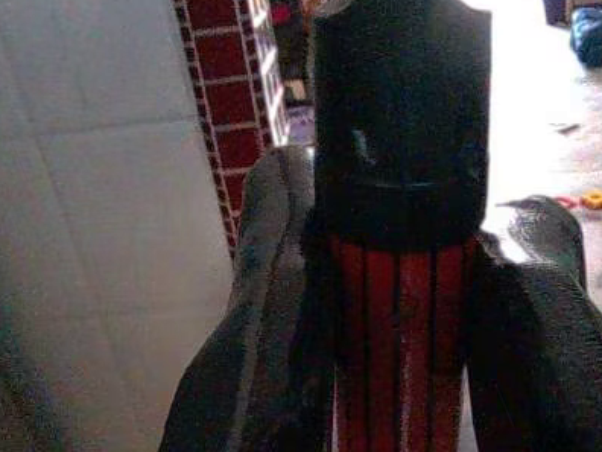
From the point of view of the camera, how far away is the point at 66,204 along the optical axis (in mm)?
722

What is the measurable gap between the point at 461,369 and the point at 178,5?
57.2cm

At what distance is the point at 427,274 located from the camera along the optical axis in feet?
0.257

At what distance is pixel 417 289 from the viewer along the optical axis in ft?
0.259

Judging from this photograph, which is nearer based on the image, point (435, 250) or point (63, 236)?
point (435, 250)

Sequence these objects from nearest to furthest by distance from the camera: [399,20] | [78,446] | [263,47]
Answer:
[399,20] < [263,47] < [78,446]

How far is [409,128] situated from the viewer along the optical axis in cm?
6.8

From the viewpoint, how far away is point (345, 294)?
3.26 inches

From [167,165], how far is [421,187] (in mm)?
633

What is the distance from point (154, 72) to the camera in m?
0.633

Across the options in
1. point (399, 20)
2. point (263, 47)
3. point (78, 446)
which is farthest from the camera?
point (78, 446)

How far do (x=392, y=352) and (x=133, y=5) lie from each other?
1.945 ft

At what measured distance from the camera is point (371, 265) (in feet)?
0.257

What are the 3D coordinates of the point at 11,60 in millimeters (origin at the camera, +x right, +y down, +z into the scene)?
(-290, -168, 647)

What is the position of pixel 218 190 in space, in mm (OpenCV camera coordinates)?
(-89, -38, 685)

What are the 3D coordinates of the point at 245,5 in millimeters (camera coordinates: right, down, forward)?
(-52, -209, 587)

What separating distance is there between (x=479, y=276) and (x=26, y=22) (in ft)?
2.132

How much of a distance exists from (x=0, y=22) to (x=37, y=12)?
39mm

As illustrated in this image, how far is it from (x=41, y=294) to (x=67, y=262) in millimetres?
63

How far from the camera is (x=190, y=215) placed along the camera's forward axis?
2.324 feet

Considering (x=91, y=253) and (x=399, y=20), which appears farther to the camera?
(x=91, y=253)

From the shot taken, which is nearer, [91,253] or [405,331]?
[405,331]

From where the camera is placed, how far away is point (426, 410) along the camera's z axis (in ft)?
0.300
